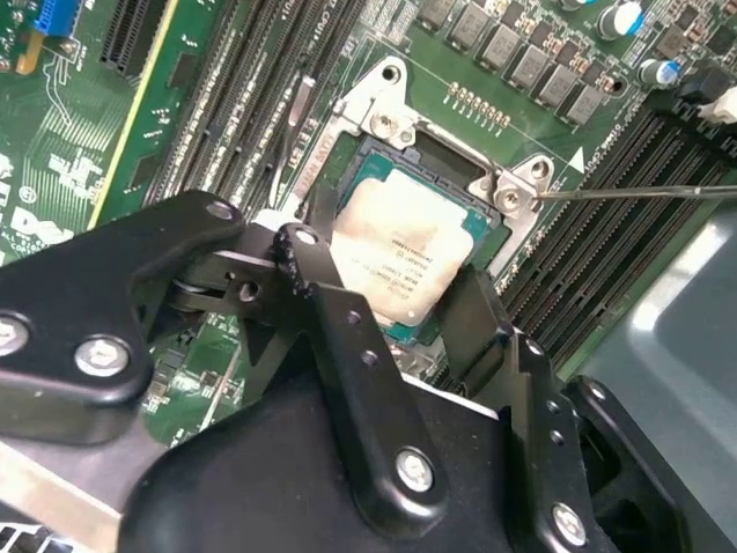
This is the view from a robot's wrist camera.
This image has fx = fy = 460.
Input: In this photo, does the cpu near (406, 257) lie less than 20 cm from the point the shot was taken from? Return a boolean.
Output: true
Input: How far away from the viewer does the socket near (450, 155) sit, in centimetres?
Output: It's 14.4 cm away.
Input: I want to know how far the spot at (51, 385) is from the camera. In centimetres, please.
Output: The spot at (51, 385) sits about 5.3 cm away.
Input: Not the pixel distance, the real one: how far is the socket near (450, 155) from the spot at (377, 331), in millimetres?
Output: ~79 mm
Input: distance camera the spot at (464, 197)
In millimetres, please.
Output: Maybe 147 mm.
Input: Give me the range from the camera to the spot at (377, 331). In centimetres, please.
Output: Maybe 8.7 cm.
